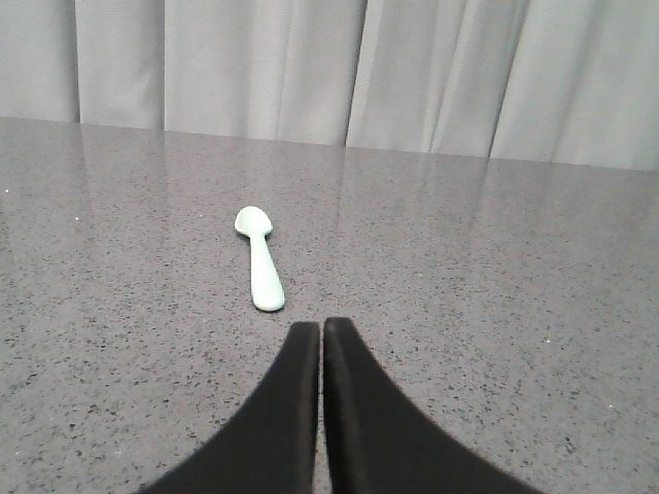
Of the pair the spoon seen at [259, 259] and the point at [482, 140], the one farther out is the point at [482, 140].
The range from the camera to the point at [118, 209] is 0.479 metres.
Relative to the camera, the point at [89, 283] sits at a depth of 0.355 metres.
